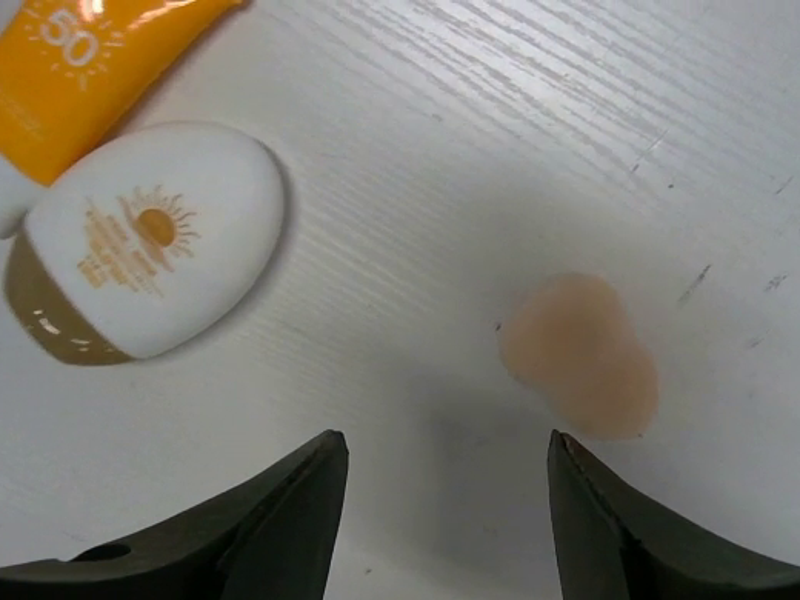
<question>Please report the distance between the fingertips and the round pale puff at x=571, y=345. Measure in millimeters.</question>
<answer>roughly 47 millimeters</answer>
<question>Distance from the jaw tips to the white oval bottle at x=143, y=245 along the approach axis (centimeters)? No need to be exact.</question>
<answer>roughly 6 centimeters</answer>
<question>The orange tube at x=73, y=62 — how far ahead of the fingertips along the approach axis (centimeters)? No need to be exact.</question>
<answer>roughly 10 centimeters</answer>
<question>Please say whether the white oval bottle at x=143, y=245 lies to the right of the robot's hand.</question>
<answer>no</answer>
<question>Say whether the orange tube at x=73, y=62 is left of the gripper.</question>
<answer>yes</answer>
